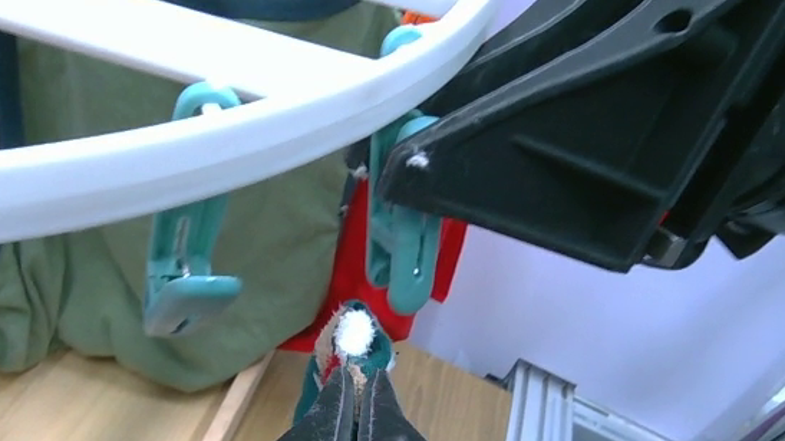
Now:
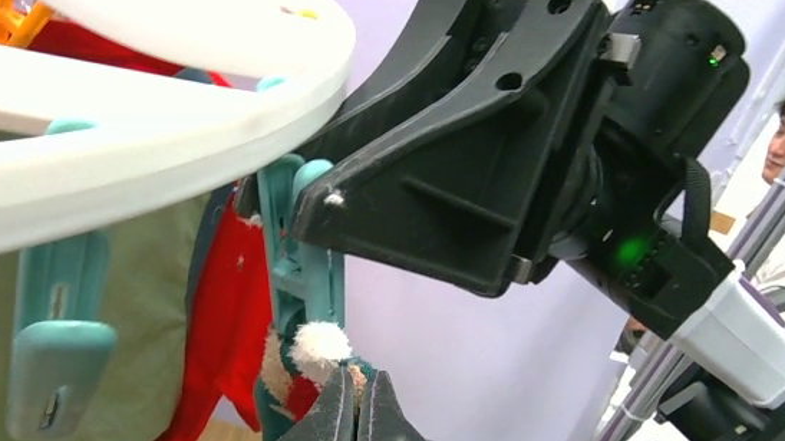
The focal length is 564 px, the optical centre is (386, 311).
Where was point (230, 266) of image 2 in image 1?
hidden
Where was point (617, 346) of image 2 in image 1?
out of view
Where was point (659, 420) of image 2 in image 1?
out of view
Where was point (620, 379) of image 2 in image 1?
out of view
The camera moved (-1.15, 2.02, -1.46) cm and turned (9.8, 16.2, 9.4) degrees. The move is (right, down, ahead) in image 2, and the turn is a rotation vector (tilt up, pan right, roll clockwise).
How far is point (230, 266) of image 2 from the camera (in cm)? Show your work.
In image 1: hidden, so can't triangulate
Depth by eye ≈ 47.0 cm
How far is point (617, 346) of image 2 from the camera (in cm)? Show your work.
In image 1: out of view, so can't triangulate
Depth by eye ≈ 80.9 cm
